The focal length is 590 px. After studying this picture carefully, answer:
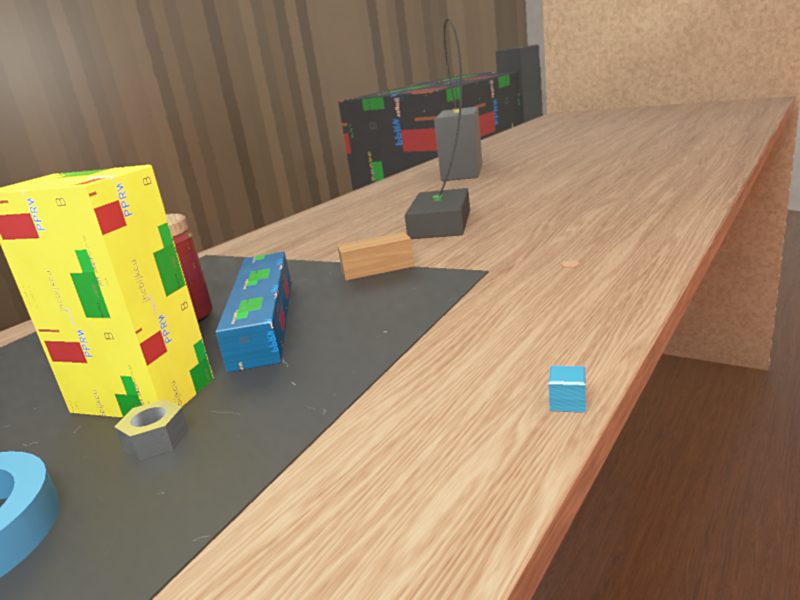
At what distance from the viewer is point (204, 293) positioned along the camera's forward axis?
2.000ft

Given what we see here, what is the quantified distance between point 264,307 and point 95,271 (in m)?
0.150

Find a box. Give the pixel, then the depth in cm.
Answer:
(256,314), 50.4 cm

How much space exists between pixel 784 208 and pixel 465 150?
1.081 m

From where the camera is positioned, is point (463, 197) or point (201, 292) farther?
point (463, 197)

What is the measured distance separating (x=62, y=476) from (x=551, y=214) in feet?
2.130

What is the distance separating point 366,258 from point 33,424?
0.354 m

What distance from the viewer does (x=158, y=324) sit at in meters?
0.430

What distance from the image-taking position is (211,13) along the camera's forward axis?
326.0 cm

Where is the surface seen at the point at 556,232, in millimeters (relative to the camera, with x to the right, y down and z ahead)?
(196, -84, 736)

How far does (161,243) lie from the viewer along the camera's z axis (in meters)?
0.432

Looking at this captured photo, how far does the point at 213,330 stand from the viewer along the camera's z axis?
0.587 metres

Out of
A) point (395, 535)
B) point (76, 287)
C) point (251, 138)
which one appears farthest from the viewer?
point (251, 138)

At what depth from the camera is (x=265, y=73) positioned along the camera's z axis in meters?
3.492

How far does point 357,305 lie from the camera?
597 millimetres

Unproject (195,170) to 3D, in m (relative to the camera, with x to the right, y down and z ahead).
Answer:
(-1.195, -0.757, 3.434)

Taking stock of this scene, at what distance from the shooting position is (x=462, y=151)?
42.81 inches

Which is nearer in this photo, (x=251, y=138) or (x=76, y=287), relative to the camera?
(x=76, y=287)
